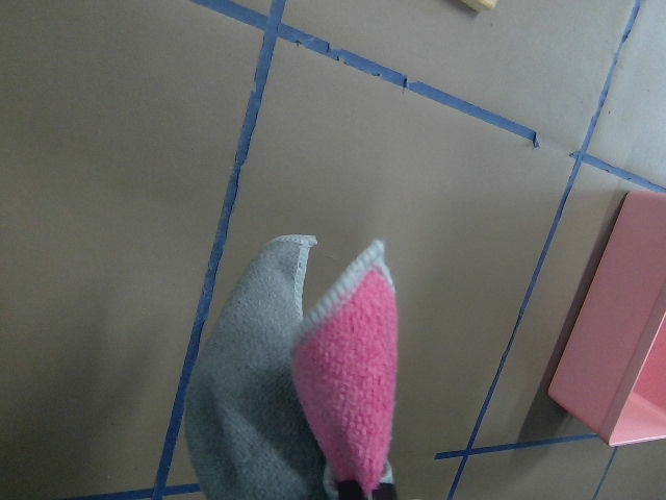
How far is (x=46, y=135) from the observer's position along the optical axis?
302 mm

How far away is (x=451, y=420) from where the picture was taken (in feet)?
1.95

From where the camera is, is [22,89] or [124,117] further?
[124,117]

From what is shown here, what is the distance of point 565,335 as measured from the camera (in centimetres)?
65.8

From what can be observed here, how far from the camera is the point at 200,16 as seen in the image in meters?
0.32

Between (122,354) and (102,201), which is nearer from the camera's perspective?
(102,201)

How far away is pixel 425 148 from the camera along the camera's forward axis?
0.45 metres

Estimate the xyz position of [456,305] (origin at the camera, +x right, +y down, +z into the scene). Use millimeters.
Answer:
(136, 58, 535)

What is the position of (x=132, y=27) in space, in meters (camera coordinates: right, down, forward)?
(-0.128, -0.143, 0.307)

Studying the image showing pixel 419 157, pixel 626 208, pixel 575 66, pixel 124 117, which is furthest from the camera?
pixel 626 208

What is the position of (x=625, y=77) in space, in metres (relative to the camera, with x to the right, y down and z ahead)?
(0.336, -0.201, 0.554)

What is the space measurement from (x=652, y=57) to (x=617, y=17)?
0.09 metres

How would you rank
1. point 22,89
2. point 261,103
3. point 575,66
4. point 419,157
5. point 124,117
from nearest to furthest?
1. point 22,89
2. point 124,117
3. point 261,103
4. point 419,157
5. point 575,66

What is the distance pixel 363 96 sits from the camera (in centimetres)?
40.0

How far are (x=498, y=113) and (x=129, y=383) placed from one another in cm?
41.4

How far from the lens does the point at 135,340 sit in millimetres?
372

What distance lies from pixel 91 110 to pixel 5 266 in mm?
115

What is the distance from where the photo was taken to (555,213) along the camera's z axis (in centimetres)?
56.7

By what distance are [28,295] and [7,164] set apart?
0.09 m

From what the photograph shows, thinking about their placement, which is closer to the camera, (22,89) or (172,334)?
(22,89)

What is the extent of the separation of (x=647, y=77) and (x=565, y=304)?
11.49 inches

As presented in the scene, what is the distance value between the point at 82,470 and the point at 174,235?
204 millimetres

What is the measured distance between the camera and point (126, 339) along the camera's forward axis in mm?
368
